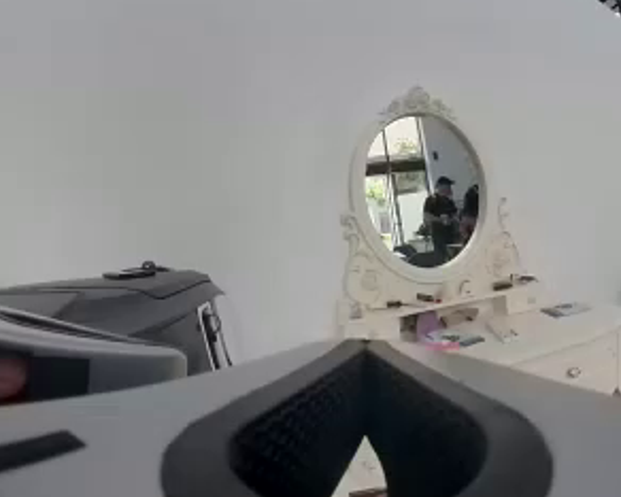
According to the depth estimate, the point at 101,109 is 100.8 centimetres from the camera.
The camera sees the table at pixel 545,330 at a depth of 76.8 centimetres.
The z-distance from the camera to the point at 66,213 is 103.6 centimetres.
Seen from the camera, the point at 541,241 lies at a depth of 104.6 centimetres.
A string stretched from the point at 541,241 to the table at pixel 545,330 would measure 44.1 centimetres.
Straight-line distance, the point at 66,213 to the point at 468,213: 145.2 centimetres.
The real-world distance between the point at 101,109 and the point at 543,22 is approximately 192.5 centimetres.
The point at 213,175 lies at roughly 104.0 centimetres from the camera.
